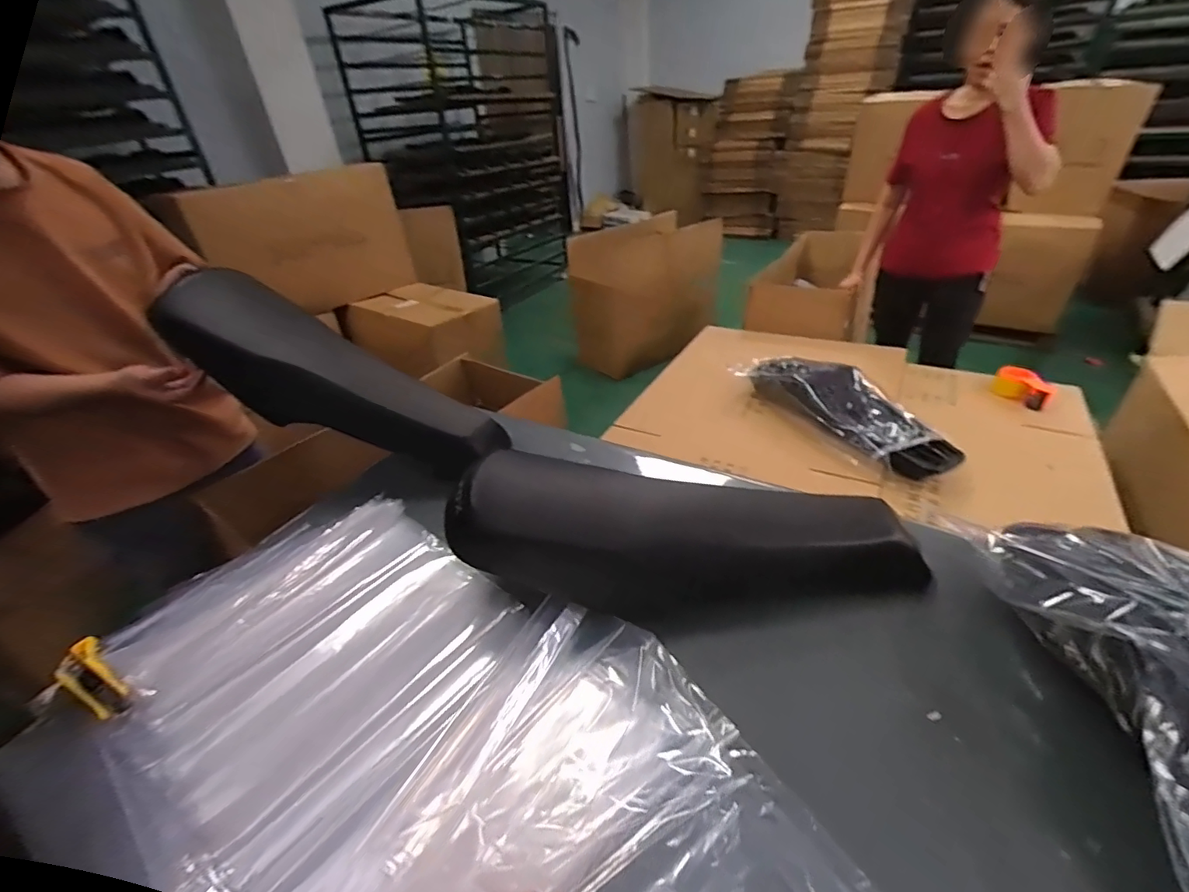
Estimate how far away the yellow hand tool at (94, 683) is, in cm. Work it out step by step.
Edge pixels: (71, 646), (117, 716)
Physical size across the line of sight: about 10.0 cm
Apparent size = sqrt((117 - 71)^2 + (716 - 646)^2) = 84 px
Focal length: about 510 px
Depth = focal length * physical size / apparent size = 510 * 10.0 / 84 = 60.7 cm
